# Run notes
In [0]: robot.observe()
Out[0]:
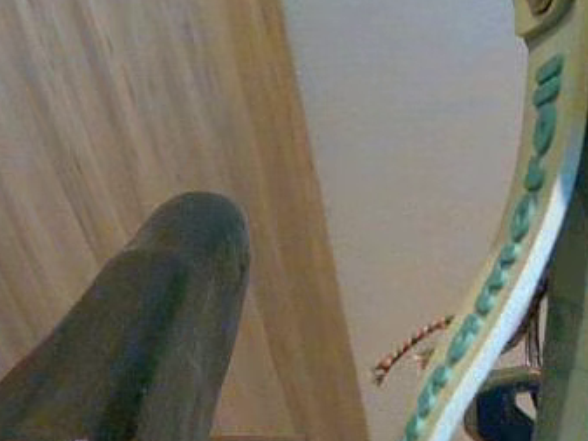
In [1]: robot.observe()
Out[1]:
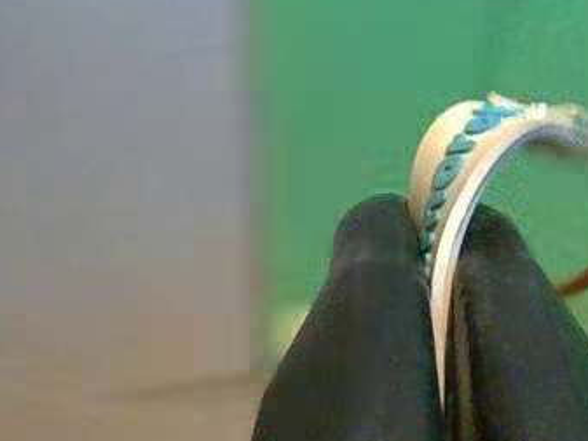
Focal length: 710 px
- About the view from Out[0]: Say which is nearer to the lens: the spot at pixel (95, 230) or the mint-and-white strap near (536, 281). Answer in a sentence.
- Of the mint-and-white strap near (536, 281) and the spot at pixel (95, 230), the one nearer the lens is the mint-and-white strap near (536, 281).
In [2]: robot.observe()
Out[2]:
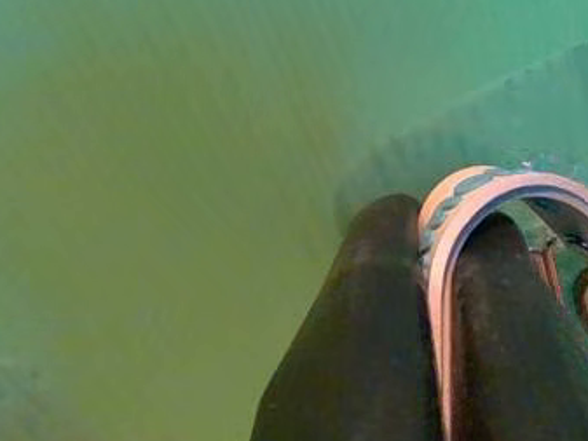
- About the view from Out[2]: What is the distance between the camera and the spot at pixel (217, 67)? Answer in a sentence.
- The distance from the camera to the spot at pixel (217, 67) is 9.0 cm.
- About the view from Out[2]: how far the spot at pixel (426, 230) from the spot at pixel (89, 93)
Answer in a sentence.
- Measured point to point, the spot at pixel (426, 230) and the spot at pixel (89, 93) are 4.6 cm apart.
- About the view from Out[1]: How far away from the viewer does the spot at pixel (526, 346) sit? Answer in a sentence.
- The distance between the lens and the spot at pixel (526, 346) is 6.3 cm.
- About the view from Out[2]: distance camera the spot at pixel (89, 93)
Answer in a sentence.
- Looking through the camera, the spot at pixel (89, 93) is about 9.0 cm away.
